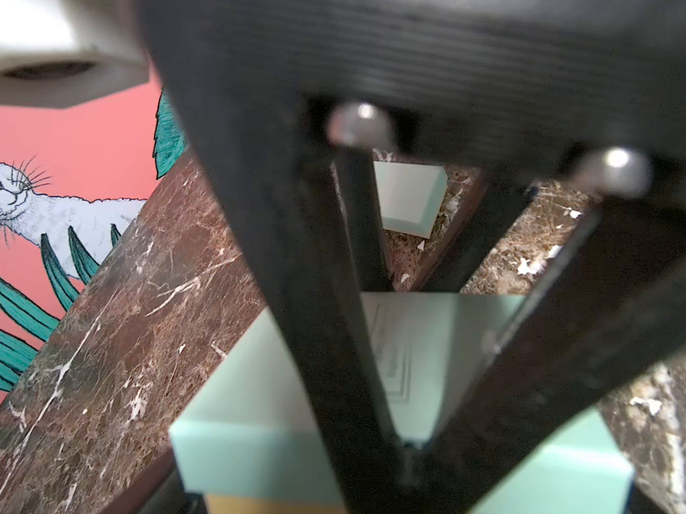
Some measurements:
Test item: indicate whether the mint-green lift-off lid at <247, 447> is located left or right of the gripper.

Left

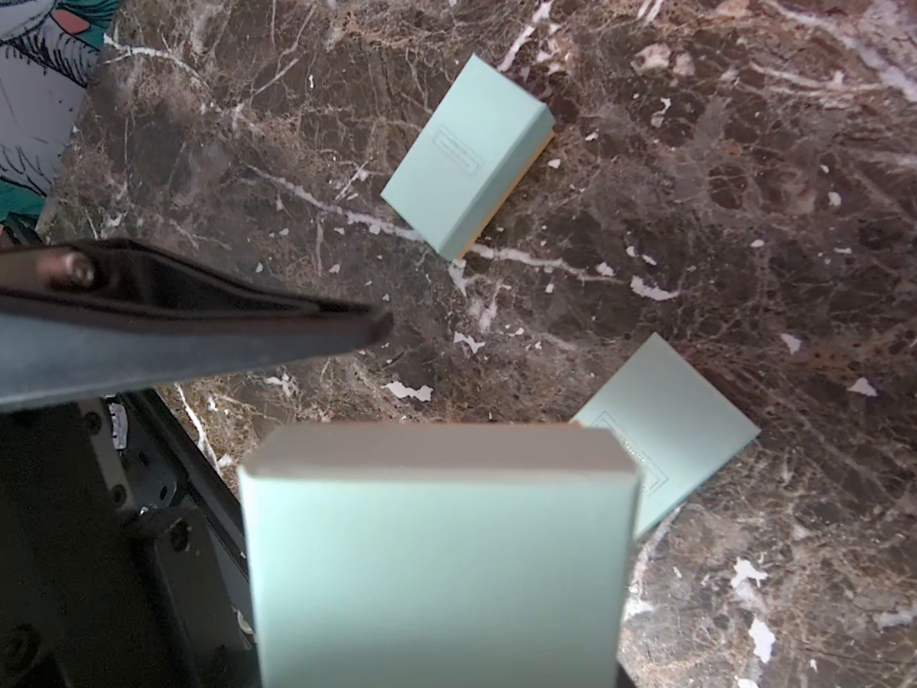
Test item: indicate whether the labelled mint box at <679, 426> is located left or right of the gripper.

Right

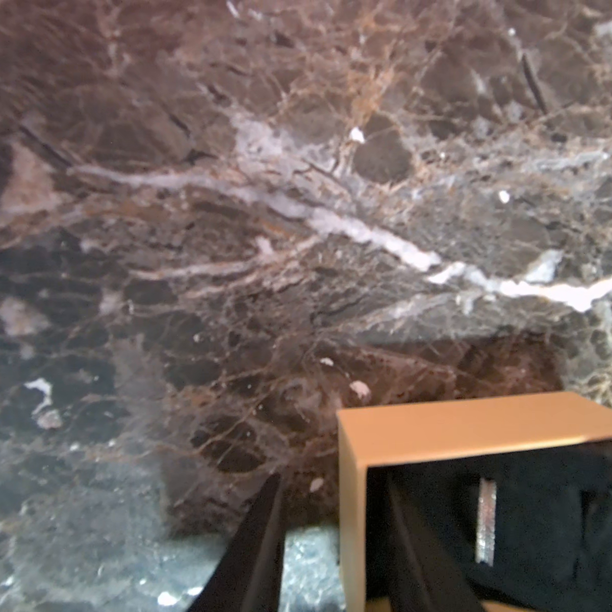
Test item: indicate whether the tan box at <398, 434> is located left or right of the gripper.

Right

